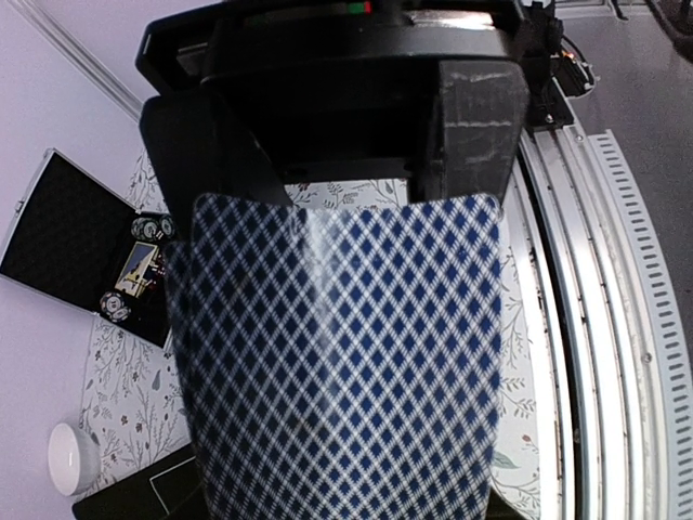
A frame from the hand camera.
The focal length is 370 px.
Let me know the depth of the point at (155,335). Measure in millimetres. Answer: 469 mm
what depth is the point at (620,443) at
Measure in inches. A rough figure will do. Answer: 10 in
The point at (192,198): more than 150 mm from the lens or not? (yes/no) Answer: no
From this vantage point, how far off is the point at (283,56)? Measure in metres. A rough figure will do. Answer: 0.07 m
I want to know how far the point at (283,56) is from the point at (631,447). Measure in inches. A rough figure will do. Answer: 16 in
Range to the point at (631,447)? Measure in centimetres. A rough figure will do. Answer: 24 cm
